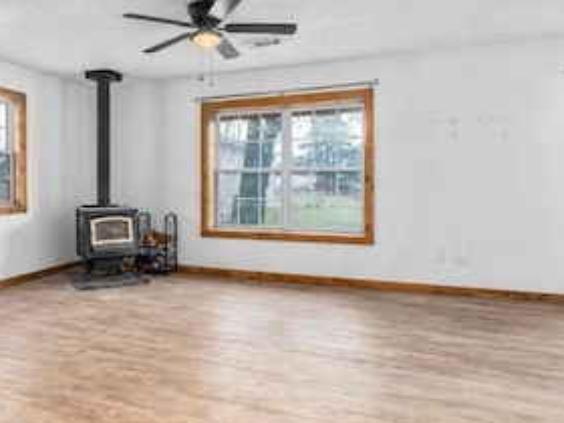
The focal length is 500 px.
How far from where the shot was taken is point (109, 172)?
583 cm

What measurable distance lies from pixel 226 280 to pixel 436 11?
11.1 feet

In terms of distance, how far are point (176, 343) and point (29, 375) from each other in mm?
1010

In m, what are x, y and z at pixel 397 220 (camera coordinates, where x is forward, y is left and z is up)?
(5.47, -1.12, -0.07)

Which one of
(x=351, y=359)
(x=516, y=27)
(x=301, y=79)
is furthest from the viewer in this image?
(x=301, y=79)

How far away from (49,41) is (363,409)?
387 centimetres

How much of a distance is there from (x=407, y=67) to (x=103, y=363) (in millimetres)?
4146

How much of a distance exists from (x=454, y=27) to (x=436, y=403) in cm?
318

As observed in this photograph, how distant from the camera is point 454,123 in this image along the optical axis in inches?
209

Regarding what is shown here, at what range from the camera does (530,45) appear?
5.09m

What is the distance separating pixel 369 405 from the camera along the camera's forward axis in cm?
269

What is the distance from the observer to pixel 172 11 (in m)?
3.57

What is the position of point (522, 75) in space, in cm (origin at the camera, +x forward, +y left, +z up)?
(513, -217, 130)

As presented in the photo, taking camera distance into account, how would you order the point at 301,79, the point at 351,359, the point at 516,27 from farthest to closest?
the point at 301,79, the point at 516,27, the point at 351,359

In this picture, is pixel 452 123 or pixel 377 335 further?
pixel 452 123

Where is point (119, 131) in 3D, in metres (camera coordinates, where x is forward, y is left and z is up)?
(6.25, 2.19, 1.06)

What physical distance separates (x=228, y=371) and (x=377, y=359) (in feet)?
3.21

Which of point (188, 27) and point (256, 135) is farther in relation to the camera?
point (256, 135)

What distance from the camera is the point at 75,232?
6.04 m

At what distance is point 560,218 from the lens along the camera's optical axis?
512cm

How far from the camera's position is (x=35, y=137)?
5.30 meters

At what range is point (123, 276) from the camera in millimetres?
5546
